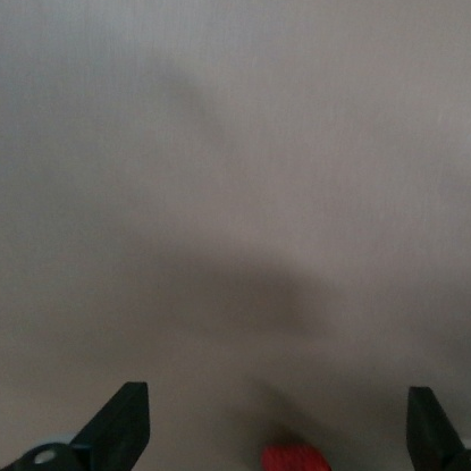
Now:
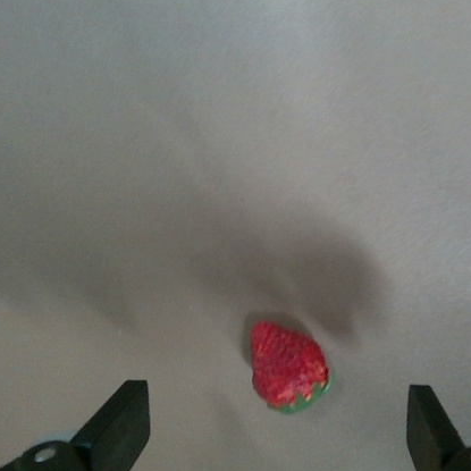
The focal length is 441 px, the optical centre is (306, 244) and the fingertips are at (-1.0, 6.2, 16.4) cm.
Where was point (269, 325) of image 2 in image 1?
[272, 448]
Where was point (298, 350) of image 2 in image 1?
[301, 464]
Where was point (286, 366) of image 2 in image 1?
out of view
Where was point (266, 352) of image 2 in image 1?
out of view
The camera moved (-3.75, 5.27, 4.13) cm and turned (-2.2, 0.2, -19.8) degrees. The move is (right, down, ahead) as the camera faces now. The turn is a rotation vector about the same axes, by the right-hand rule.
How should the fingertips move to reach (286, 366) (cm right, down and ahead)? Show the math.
Same point in image 1: out of view, so can't triangulate
Depth ~ 17.3 cm
Right of the camera = (x - centre x) * depth / focal length = (286 - 306) * 17.3 / 441 = -0.8 cm
Down from the camera = (y - centre y) * depth / focal length = (366 - 244) * 17.3 / 441 = 4.8 cm
From the fingertips = (right, down, depth) - fingertips = (-0.8, 4.8, 17.3) - (-1.0, 6.2, 16.4) = (0.2, -1.4, 0.9) cm
Between the fingers? maybe
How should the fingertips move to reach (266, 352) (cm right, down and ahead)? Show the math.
Same point in image 1: out of view, so can't triangulate
Depth ~ 17.9 cm
Right of the camera = (x - centre x) * depth / focal length = (266 - 306) * 17.9 / 441 = -1.6 cm
Down from the camera = (y - centre y) * depth / focal length = (352 - 244) * 17.9 / 441 = 4.4 cm
From the fingertips = (right, down, depth) - fingertips = (-1.6, 4.4, 17.9) - (-1.0, 6.2, 16.4) = (-0.6, -1.8, 1.5) cm
Between the fingers? no
